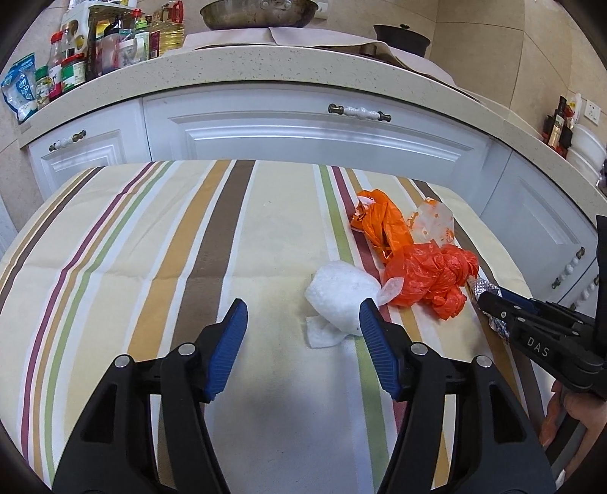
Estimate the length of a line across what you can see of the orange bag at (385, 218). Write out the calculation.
True span ~ 3.7 cm
Endpoints: (365, 236), (397, 208)
Span in pixels = sqrt((397 - 365)**2 + (236 - 208)**2) = 43 px
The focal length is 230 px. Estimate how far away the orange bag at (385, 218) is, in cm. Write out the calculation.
Depth = focal length * true span / span in pixels = 230 * 3.7 / 43 = 19.8 cm
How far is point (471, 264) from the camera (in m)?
0.16
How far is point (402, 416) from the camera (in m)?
0.11
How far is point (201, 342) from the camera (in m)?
0.08
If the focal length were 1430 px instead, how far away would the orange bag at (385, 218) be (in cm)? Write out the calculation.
Depth = focal length * true span / span in pixels = 1430 * 3.7 / 43 = 123.0 cm
